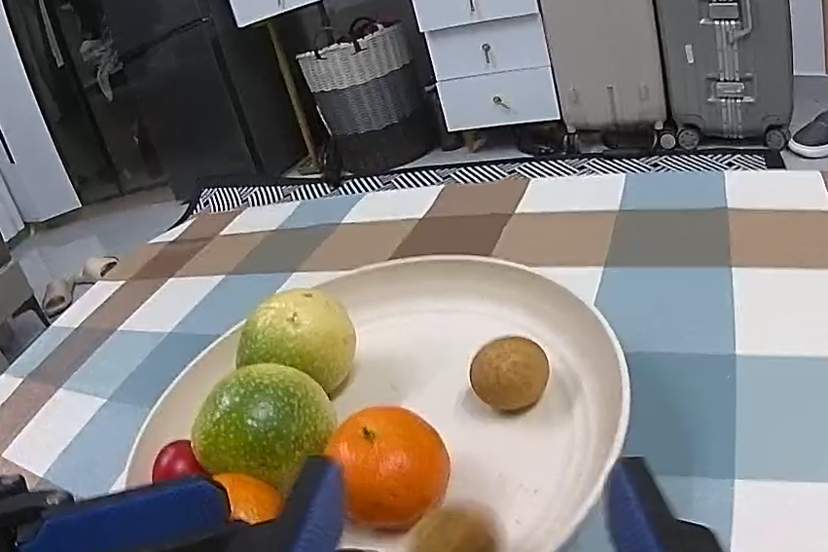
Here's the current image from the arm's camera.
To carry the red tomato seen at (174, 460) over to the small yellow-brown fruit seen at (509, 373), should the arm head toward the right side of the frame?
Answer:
yes
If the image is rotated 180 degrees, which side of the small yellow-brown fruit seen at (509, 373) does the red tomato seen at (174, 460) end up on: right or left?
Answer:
right
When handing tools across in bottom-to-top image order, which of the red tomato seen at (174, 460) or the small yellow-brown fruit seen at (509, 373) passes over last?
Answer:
the small yellow-brown fruit
